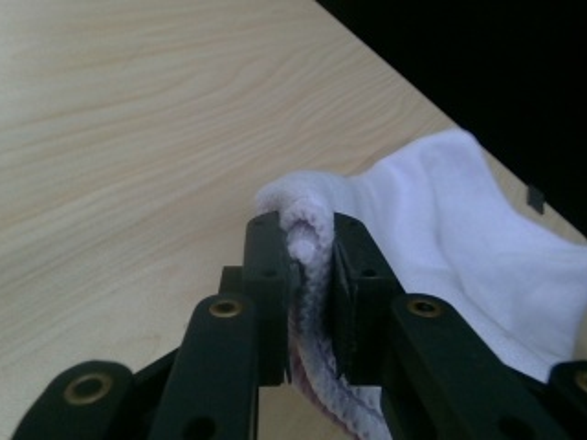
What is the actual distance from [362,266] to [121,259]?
0.14 m

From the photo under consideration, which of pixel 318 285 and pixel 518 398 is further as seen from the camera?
pixel 318 285

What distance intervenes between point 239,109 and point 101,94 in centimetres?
9.9

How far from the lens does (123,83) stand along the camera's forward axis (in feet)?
0.84

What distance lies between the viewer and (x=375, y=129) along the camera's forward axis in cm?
38.6

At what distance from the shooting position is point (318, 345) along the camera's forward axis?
3.77 inches

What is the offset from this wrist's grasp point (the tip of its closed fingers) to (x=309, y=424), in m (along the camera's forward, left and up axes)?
(0.073, -0.006, -0.089)

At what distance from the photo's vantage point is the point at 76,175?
201mm

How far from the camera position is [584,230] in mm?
487

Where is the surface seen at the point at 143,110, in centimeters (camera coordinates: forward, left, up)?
(25.2, 9.7, 7.1)

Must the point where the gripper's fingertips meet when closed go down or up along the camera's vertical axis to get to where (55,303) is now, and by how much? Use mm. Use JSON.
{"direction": "down", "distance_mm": 28}

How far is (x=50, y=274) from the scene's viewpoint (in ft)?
0.55

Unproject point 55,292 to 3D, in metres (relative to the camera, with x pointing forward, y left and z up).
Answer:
(0.164, 0.103, -0.031)

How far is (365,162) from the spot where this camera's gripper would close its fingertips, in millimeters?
244

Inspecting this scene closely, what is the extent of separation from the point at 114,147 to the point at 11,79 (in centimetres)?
7.0

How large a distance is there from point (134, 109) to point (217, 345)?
228mm

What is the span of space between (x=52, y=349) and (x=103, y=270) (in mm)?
41

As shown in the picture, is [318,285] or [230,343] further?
[318,285]

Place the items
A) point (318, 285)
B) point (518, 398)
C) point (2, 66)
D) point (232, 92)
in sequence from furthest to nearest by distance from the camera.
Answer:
point (232, 92)
point (2, 66)
point (318, 285)
point (518, 398)

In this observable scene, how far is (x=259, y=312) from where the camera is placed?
0.08 metres

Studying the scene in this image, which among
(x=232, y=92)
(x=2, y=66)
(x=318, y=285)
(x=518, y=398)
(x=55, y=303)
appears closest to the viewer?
(x=518, y=398)

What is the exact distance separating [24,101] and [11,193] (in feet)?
0.21

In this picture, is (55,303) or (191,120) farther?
(191,120)

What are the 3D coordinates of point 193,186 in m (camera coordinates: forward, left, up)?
(0.236, 0.060, 0.020)

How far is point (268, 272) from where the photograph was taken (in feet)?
0.27

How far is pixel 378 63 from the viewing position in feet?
1.59

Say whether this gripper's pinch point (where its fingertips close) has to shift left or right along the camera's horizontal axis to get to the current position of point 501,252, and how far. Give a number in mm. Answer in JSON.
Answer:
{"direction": "right", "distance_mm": 152}
